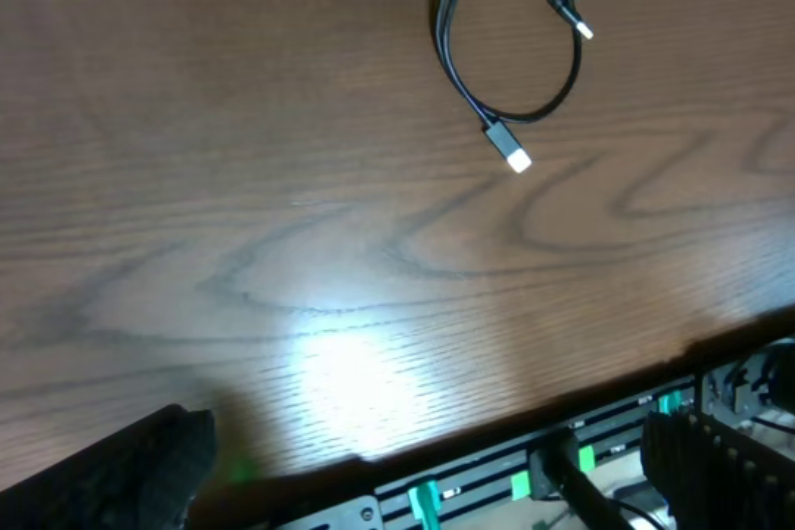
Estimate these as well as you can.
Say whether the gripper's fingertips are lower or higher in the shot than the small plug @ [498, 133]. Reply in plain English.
In the shot, the gripper's fingertips appear lower than the small plug @ [498, 133].
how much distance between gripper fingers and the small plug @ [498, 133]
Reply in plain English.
Straight-line range from the fingertips to the small plug @ [498, 133]: 27.6 centimeters.
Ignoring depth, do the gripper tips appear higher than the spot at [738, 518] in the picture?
Yes.
